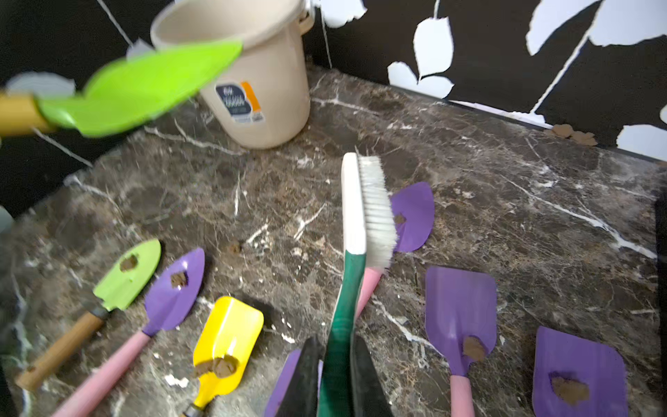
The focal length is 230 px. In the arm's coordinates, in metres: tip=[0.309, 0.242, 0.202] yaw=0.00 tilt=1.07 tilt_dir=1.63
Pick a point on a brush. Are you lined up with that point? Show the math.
Brush: at (369, 230)
Spot straight below the gripper: (331, 347)
Gap right in the picture ≈ 0.020 m
Gap up in the picture ≈ 0.052 m
Picture right, in the arm's axes = (cos(yaw), sin(yaw)) = (cos(0.00), sin(0.00)) = (1.000, 0.000)
Picture up, in the arm's axes = (-sin(yaw), cos(yaw)) = (0.000, 1.000)
Move = gap right * picture right + gap up * picture up = 0.020 * (1.000, 0.000) + 0.052 * (0.000, 1.000) = (0.020, 0.052) m
Goal = tip + move = (0.309, 0.242) + (0.020, 0.052) = (0.329, 0.294) m
Distance to move = sqrt(0.020^2 + 0.052^2) = 0.056 m
Lined up (within 0.02 m)? 0.056 >= 0.02, so no
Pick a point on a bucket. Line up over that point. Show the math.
Bucket: at (258, 97)
Spot straight below the gripper: (331, 347)
Gap right in the picture ≈ -0.114 m
Gap up in the picture ≈ 0.302 m
Picture right, in the arm's axes = (cos(yaw), sin(yaw)) = (cos(0.00), sin(0.00)) = (1.000, 0.000)
Picture up, in the arm's axes = (-sin(yaw), cos(yaw)) = (0.000, 1.000)
Move = gap right * picture right + gap up * picture up = -0.114 * (1.000, 0.000) + 0.302 * (0.000, 1.000) = (-0.114, 0.302) m
Goal = tip + move = (0.309, 0.242) + (-0.114, 0.302) = (0.195, 0.544) m
Distance to move = sqrt((-0.114)^2 + 0.302^2) = 0.323 m
Lined up before moving (within 0.02 m)? 0.323 >= 0.02, so no
